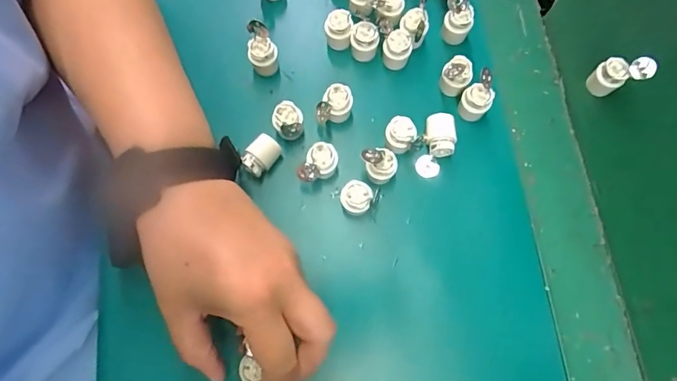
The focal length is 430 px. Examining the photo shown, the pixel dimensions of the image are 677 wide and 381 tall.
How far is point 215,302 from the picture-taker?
225 mm

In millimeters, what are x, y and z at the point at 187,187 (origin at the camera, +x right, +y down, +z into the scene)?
(-84, -2, 240)

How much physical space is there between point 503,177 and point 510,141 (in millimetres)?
29

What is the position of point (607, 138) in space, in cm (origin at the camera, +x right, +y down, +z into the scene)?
(21.6, -4.2, 34.6)

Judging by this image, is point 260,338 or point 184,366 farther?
point 184,366

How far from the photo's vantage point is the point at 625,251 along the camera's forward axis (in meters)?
0.30

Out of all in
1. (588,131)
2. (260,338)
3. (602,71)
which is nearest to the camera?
(260,338)

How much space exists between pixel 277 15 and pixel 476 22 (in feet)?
0.53

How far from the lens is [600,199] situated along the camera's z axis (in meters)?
0.32

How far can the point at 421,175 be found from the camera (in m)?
0.31

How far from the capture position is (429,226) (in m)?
0.30

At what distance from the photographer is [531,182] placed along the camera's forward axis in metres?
0.31

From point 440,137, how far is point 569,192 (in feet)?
0.34

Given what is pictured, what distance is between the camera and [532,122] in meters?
0.33

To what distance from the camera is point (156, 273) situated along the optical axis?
234 millimetres

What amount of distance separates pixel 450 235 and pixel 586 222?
9.8 cm

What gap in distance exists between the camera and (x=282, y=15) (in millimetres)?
357

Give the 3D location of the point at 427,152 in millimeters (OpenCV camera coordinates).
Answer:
(66, -28, 316)

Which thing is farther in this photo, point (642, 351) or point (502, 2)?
point (502, 2)

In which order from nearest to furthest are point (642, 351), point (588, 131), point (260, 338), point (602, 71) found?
point (260, 338) < point (642, 351) < point (602, 71) < point (588, 131)

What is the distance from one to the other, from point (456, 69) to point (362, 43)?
0.231 ft

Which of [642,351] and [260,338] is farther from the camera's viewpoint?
[642,351]
